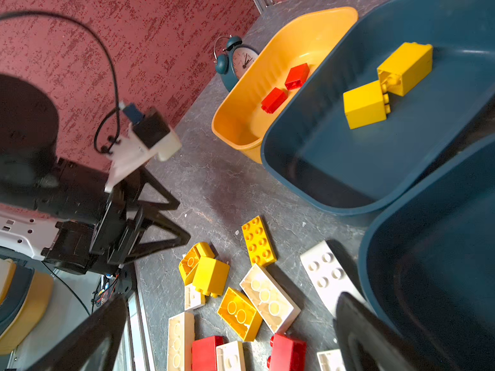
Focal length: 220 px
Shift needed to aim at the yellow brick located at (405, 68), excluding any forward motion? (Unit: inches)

7.9 in right, 3.5 in up

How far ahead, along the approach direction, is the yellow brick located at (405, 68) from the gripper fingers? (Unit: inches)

approximately 8.0 in

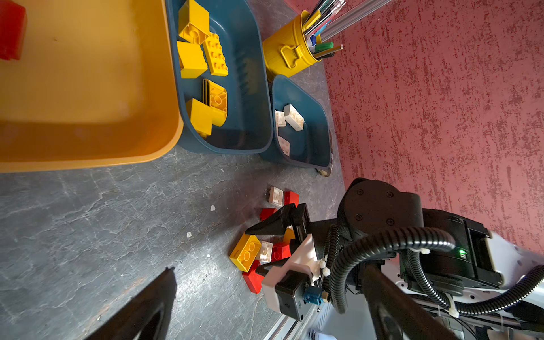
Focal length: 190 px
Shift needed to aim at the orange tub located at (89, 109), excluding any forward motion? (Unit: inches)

7.2 in left, 2.0 in up

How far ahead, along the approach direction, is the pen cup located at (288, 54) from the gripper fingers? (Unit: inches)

approximately 14.9 in

